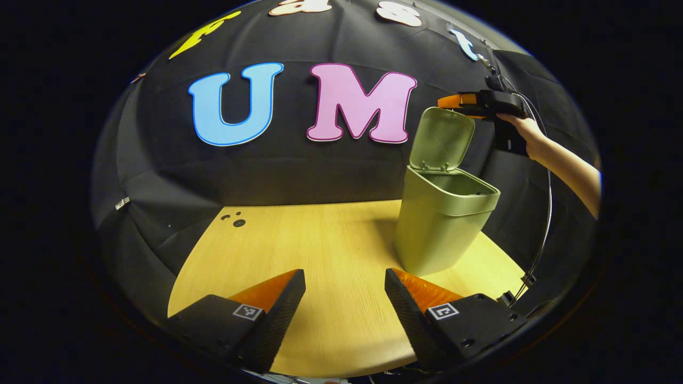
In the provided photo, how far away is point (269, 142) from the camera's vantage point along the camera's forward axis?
0.486 m

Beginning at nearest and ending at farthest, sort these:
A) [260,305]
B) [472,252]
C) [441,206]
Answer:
[260,305] < [441,206] < [472,252]

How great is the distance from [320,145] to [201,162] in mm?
458

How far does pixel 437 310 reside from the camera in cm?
6.2

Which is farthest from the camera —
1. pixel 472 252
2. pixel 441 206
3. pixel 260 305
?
pixel 472 252

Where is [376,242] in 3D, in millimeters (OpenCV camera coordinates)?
(112, 169, 530)

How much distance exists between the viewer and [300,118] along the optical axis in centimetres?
45.3

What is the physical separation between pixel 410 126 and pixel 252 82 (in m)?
0.538

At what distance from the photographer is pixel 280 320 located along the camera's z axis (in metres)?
0.075

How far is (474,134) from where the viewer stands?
0.566 m

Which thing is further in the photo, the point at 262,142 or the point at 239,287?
the point at 262,142

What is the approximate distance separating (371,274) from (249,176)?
546 millimetres

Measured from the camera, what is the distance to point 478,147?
0.615m

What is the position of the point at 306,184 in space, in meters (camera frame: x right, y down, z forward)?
(-0.134, -0.051, 0.625)

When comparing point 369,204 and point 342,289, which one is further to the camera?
point 369,204

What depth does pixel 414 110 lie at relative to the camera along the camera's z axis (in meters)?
0.482

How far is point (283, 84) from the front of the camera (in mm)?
370

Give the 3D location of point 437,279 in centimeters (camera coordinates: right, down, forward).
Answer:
(27.1, 26.8, 37.7)

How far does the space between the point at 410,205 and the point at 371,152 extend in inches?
10.47

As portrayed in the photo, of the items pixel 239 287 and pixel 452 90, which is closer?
pixel 239 287

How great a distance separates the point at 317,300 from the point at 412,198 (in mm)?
363

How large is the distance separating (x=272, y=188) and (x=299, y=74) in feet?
1.516

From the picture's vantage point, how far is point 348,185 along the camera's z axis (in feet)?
2.137
